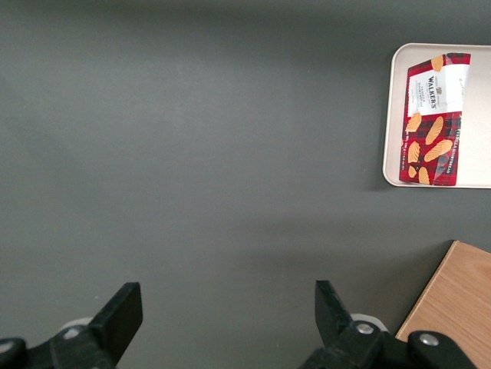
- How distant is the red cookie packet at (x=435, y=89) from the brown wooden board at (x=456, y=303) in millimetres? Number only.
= 379
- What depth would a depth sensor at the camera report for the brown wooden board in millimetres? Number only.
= 534
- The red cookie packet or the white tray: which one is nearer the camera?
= red cookie packet
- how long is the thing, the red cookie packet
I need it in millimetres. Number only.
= 207
